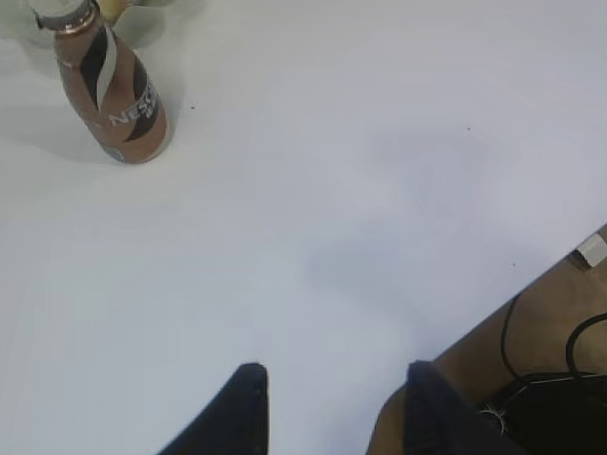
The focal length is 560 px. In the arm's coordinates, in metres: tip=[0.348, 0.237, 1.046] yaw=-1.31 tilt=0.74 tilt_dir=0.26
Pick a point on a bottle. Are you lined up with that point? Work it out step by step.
Bottle: at (112, 94)
Where the gripper would land if it went straight down: (330, 451)
Gap right in the picture ≈ -0.150 m
Gap up in the picture ≈ 0.225 m
Picture right, in the arm's axes = (cos(yaw), sin(yaw)) = (cos(-1.31), sin(-1.31)) = (0.258, -0.966)
Picture up, in the arm's axes = (-sin(yaw), cos(yaw)) = (0.966, 0.258)
Move = gap right × picture right + gap up × picture up = -0.150 × (0.258, -0.966) + 0.225 × (0.966, 0.258) = (0.179, 0.203) m
New position = tip + move = (0.348, 0.237) + (0.179, 0.203) = (0.527, 0.440) m
Distance to move = √(0.179² + 0.203²) = 0.271 m
Lined up (within 0.02 m)? 0.271 ≥ 0.02, so no
